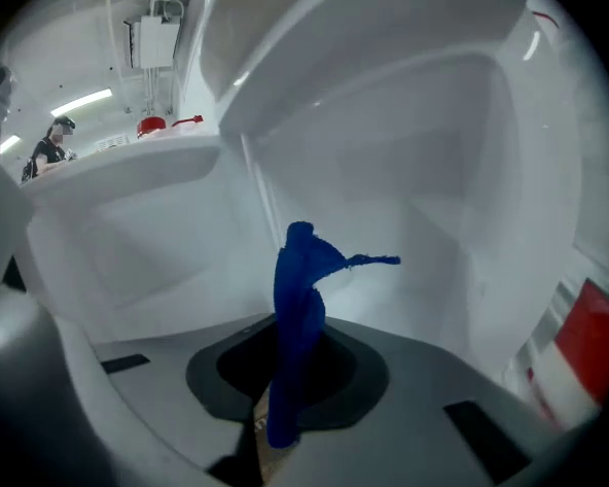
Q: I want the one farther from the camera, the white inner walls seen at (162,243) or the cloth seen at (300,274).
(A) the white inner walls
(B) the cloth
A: A
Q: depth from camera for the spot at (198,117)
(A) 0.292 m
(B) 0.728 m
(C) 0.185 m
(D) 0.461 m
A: C
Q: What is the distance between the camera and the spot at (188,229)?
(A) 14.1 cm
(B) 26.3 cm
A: A
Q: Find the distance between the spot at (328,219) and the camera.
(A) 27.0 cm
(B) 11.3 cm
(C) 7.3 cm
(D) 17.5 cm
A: A
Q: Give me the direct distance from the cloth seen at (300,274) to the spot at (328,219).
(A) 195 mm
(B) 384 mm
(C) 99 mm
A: A
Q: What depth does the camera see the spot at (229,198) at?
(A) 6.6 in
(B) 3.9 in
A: A
